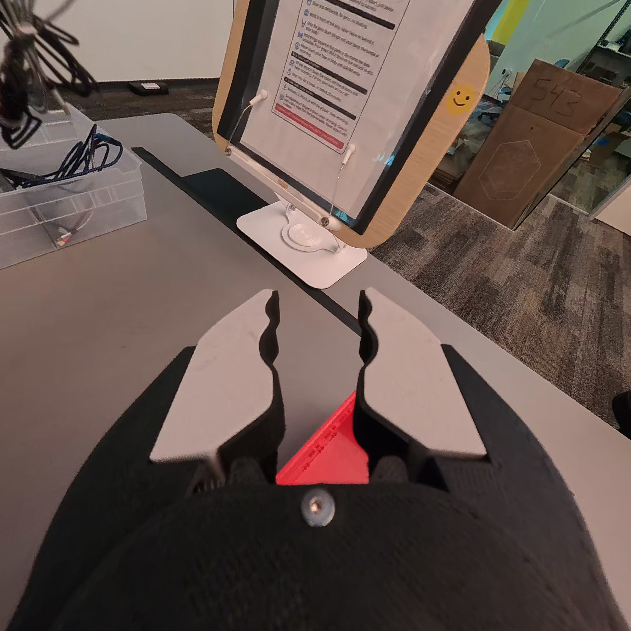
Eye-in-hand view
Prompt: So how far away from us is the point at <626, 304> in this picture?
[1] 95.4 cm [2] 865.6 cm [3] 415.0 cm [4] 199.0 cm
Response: 4

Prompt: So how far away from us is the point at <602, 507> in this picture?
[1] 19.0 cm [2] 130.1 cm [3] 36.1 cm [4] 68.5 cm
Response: 3

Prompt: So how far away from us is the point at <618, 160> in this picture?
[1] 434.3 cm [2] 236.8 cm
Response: 1

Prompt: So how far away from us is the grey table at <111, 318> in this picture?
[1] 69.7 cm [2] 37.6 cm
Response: 2

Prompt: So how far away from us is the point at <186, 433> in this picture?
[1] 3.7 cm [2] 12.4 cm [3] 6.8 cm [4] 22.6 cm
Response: 3

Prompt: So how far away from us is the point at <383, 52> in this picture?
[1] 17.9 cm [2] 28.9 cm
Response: 2

